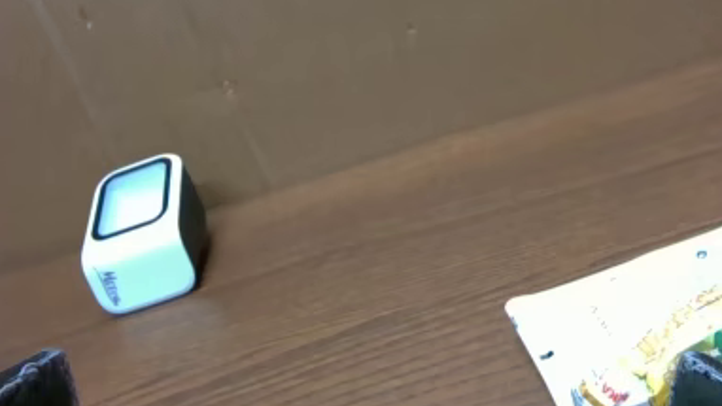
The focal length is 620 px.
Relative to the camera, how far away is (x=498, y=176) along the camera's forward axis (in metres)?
0.524

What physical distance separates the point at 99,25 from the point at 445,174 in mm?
369

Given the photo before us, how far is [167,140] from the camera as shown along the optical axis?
25.75 inches

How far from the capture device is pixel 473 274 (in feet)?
1.380

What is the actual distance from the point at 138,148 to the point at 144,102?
0.175 ft

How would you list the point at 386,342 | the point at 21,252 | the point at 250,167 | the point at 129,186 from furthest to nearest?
the point at 21,252, the point at 250,167, the point at 129,186, the point at 386,342

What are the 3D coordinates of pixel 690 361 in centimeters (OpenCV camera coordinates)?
(4.8, 2.3, 9.1)

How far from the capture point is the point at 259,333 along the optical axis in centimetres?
44.7

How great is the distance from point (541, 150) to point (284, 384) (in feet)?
0.982

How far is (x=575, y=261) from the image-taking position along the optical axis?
395mm

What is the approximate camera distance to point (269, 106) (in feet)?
2.072

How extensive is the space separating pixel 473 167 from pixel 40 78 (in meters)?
0.448

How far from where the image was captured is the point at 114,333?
0.517m

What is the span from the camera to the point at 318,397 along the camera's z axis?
1.219 feet

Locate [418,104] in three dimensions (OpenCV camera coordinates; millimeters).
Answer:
(59, -101, 625)

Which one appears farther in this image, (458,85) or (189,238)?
(458,85)

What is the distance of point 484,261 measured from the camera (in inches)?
16.88

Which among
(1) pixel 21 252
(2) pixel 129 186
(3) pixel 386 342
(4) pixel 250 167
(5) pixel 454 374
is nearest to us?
(5) pixel 454 374

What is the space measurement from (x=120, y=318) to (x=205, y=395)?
0.546ft

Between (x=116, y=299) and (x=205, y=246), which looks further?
(x=205, y=246)

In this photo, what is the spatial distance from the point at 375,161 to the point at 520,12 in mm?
207

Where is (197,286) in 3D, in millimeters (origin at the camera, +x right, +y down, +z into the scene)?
(-141, 71, 538)

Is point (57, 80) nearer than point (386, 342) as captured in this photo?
No
